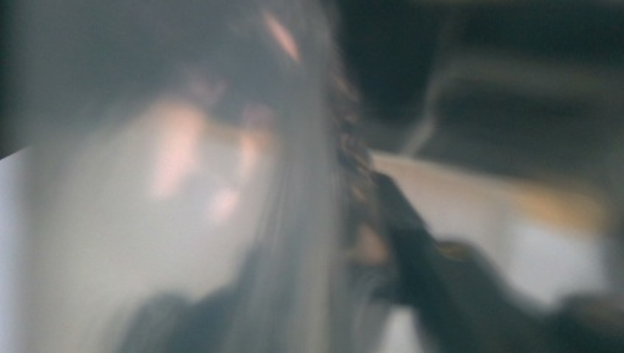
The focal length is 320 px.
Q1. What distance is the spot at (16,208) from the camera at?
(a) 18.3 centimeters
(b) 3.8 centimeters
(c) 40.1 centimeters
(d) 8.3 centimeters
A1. c

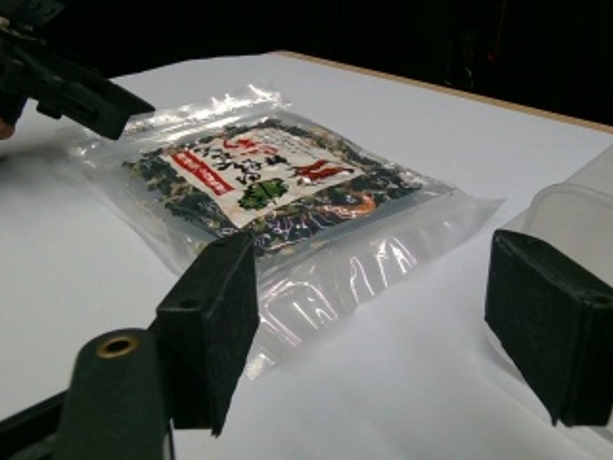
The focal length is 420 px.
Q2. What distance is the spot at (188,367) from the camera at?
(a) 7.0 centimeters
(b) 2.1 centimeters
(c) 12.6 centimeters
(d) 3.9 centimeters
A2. a

